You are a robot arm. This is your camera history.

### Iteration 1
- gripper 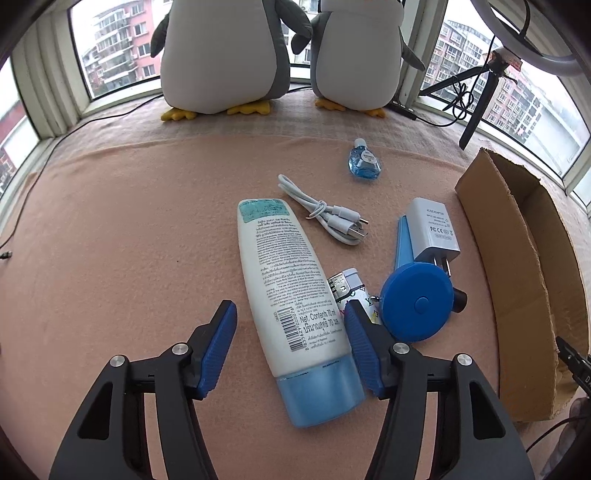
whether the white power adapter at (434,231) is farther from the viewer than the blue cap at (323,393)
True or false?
True

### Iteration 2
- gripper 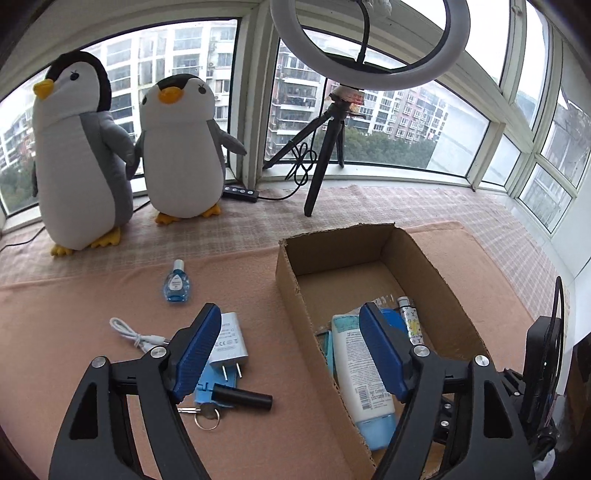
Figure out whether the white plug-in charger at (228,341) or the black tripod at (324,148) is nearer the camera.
The white plug-in charger
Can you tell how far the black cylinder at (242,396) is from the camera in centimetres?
About 14.8 centimetres
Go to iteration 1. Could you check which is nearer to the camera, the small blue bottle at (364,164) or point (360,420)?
Point (360,420)
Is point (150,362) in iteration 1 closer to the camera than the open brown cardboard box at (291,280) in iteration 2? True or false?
True

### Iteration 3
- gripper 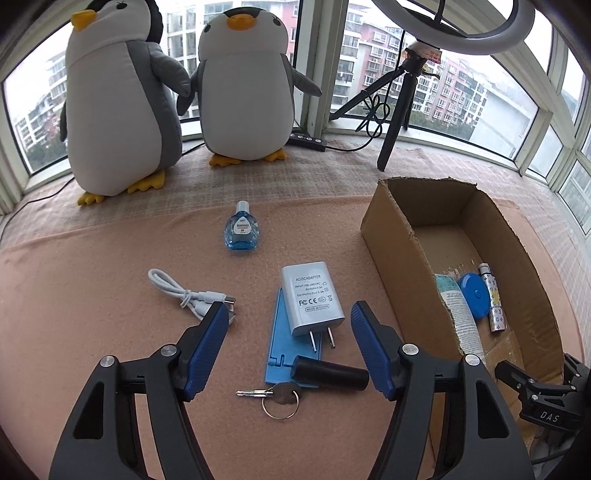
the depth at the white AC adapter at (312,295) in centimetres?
About 14.2 centimetres

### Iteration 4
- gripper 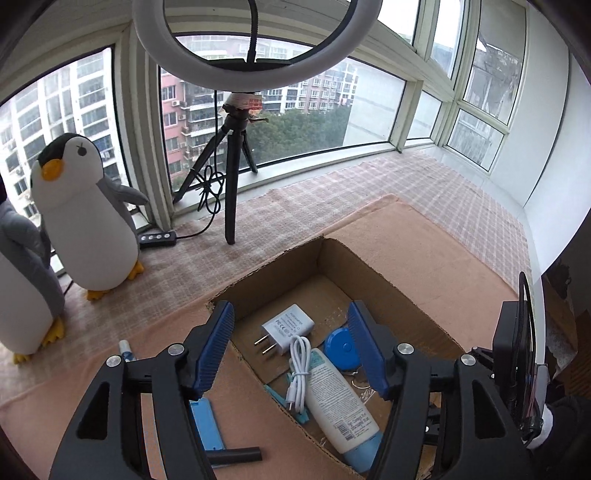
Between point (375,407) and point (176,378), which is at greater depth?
Point (375,407)
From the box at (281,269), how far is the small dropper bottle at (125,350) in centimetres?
About 19.6 centimetres
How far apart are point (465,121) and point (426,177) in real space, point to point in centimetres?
About 91.5 centimetres
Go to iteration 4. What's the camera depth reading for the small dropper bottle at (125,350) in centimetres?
About 17.4 centimetres
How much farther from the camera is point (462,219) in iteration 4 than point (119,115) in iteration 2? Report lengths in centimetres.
23.7 centimetres
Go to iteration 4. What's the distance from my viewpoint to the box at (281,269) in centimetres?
About 23.9 centimetres
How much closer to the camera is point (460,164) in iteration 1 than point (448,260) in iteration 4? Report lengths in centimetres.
12.1 centimetres
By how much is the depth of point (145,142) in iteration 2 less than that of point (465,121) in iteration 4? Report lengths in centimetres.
73.7 centimetres
